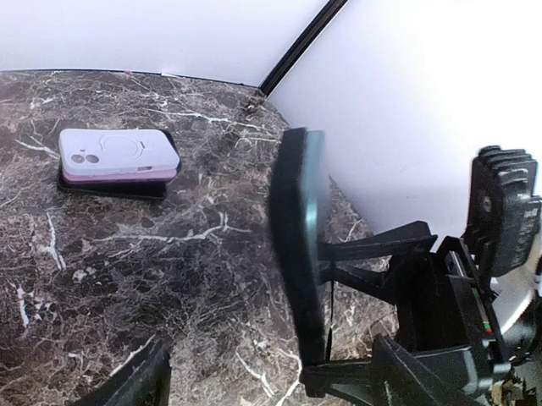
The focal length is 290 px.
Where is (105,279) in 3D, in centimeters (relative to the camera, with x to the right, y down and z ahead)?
(-16.5, 7.8, 26.6)

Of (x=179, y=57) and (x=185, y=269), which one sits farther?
(x=179, y=57)

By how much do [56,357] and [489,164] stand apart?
0.333 metres

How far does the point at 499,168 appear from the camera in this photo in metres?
0.089

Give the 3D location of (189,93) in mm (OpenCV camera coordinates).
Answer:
(-159, -235, 574)

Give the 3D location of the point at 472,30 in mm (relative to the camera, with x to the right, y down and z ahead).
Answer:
(493, -411, 479)

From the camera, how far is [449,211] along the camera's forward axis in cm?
61.1

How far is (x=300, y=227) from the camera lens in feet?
0.310

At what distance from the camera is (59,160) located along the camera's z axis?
0.305 metres

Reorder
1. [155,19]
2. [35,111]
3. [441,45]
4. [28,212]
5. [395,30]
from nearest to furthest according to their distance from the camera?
[28,212] < [35,111] < [155,19] < [441,45] < [395,30]

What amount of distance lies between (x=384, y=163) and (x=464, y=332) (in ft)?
2.124

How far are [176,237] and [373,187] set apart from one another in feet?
1.818

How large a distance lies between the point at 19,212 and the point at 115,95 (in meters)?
0.282

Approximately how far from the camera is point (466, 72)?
51.8 centimetres

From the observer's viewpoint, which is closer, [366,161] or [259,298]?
[259,298]

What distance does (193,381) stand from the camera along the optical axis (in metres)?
0.254

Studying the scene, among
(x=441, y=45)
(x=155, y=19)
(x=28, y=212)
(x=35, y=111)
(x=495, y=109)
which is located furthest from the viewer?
(x=441, y=45)

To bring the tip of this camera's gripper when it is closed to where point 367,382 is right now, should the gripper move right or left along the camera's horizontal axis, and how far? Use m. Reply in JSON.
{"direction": "right", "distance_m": 0.044}

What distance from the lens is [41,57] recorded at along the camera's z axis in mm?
367

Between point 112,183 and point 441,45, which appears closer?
point 112,183

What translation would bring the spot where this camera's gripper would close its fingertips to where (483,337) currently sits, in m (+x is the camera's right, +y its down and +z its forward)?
(0.109, 0.014, 0.015)

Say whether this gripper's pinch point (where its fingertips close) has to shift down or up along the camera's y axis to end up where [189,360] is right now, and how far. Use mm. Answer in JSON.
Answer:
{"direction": "down", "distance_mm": 109}

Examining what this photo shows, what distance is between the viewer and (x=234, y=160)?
520mm

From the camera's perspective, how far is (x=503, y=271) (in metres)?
0.103

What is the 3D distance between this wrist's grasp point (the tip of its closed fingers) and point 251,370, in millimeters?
249

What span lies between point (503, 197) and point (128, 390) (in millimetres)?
138

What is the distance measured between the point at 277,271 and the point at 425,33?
0.659 metres
